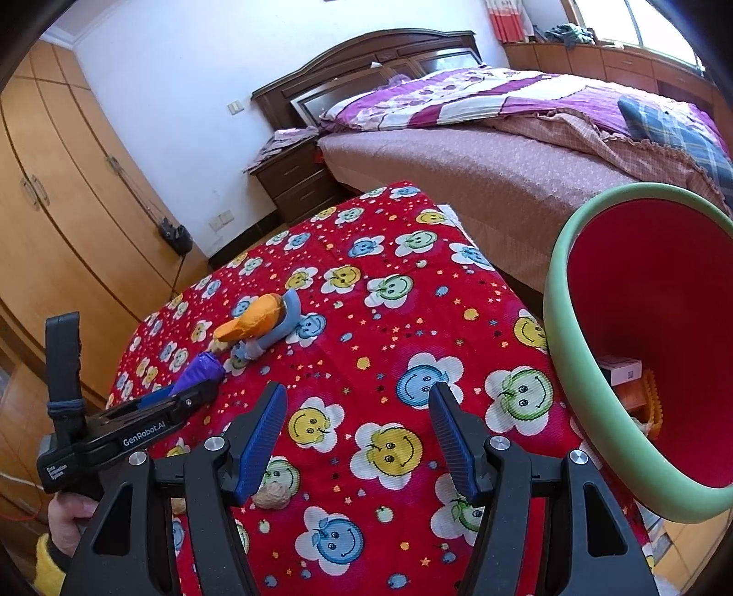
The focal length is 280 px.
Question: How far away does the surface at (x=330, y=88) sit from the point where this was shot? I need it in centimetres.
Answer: 147 cm.

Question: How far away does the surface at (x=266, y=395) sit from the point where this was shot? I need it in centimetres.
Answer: 10 cm.

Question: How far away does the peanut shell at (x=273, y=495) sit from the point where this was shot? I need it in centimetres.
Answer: 13 cm.

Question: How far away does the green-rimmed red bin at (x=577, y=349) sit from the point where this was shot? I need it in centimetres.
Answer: 10 cm.

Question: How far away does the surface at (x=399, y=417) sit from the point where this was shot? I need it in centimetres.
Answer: 14 cm.

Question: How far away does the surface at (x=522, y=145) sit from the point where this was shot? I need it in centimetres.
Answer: 52 cm.

